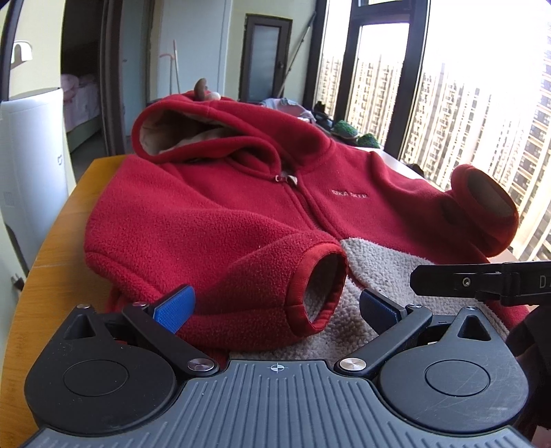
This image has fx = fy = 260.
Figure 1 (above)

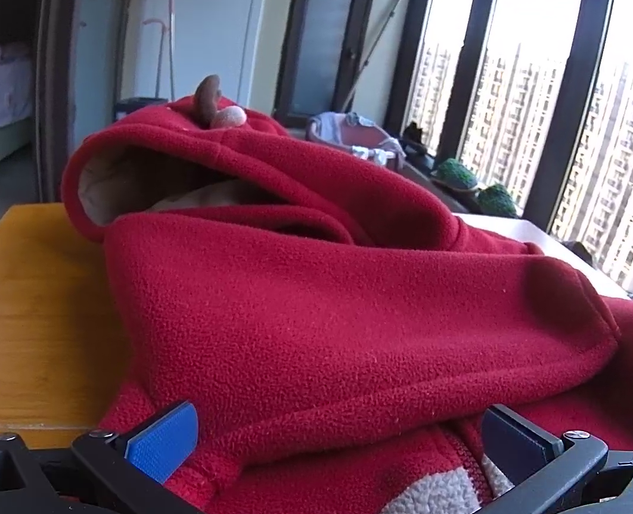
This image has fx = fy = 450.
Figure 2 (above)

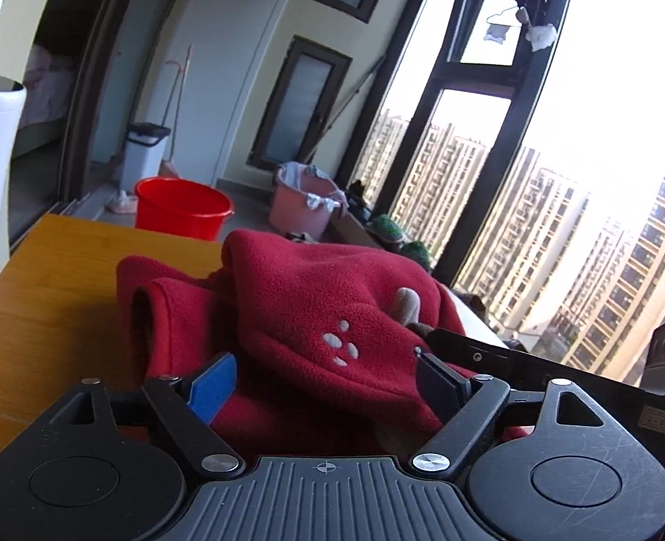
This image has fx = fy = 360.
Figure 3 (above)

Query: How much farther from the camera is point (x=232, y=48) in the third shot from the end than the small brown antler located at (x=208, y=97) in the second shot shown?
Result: 165.5 centimetres
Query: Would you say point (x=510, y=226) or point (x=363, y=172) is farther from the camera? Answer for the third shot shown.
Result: point (x=363, y=172)
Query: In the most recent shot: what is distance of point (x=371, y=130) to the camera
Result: 243.0 centimetres
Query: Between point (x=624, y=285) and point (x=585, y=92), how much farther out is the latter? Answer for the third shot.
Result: 13.3 centimetres
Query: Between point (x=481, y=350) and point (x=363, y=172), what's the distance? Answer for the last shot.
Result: 237.9 centimetres
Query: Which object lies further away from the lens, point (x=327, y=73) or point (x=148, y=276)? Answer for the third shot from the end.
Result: point (x=327, y=73)
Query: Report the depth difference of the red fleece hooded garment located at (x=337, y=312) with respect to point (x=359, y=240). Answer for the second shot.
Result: -8.7 centimetres
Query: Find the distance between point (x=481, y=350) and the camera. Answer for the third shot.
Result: 19.1 centimetres
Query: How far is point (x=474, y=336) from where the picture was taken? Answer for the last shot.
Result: 46.0 centimetres
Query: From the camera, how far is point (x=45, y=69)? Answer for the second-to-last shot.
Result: 122.0 centimetres
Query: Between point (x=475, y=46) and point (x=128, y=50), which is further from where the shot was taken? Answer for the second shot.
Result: point (x=128, y=50)
